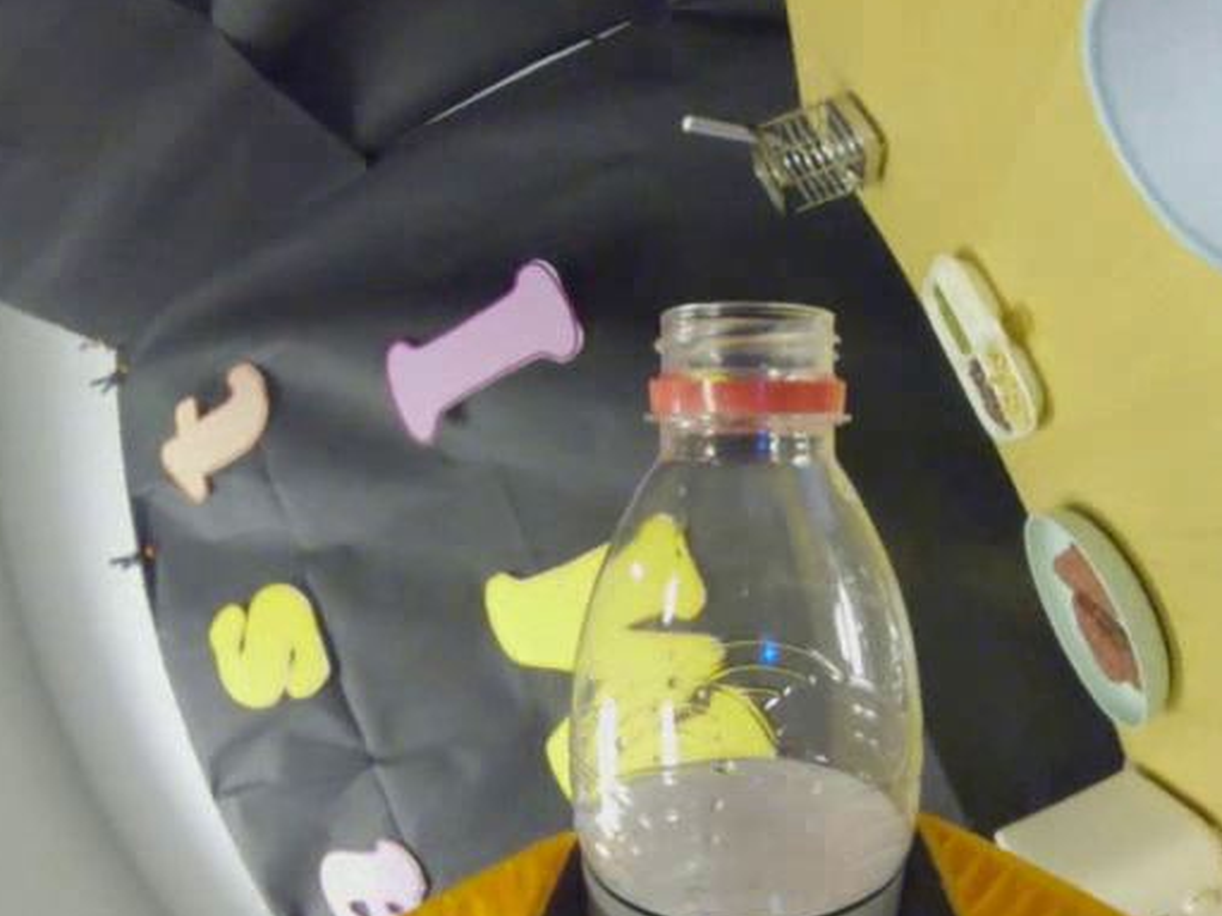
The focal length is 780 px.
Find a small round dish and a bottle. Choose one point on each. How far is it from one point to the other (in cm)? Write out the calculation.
Small round dish: pixel (1141, 646), depth ≈ 47.7 cm
Bottle: pixel (747, 706), depth ≈ 10.6 cm
Offset across the image ≈ 28.7 cm
Depth offset = 47.7 − 10.6 = 37.1 cm
Total distance = √(offset across the image² + depth offset²) = √(28.7² + 37.1²) = 46.9 cm
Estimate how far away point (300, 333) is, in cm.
106.0
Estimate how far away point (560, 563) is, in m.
0.918
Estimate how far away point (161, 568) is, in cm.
116.2
